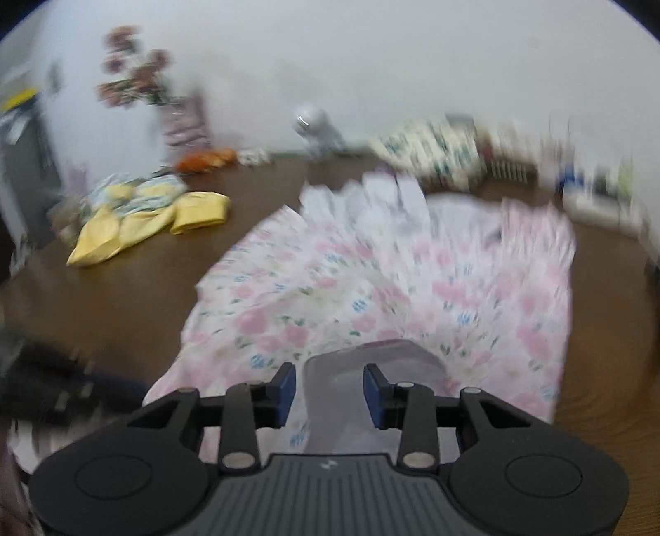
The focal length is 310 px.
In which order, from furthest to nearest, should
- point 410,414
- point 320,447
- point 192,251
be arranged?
1. point 192,251
2. point 320,447
3. point 410,414

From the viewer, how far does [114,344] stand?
0.249 meters

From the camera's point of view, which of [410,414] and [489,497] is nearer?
[489,497]

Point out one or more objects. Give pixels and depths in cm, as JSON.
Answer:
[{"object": "table", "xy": [103, 297], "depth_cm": 32.2}, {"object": "floral dress", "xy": [371, 280], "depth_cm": 24.0}]

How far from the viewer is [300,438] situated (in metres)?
0.155

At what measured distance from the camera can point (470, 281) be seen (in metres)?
0.237

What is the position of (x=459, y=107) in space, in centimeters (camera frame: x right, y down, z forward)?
(26.9, -39.9, 50.8)

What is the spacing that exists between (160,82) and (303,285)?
95.3 centimetres

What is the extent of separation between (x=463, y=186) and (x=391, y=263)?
0.251 m

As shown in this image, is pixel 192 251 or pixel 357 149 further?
pixel 357 149

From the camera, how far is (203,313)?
22.9 centimetres

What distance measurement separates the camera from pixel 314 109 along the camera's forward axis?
59.2 cm

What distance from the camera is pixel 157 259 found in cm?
37.6

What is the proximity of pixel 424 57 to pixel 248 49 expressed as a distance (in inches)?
19.22

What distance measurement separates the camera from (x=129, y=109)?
37.80 inches

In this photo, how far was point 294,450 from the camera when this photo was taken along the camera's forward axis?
0.491ft

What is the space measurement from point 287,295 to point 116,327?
0.209 metres

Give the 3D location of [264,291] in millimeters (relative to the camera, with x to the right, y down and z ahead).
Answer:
(-55, -6, 247)
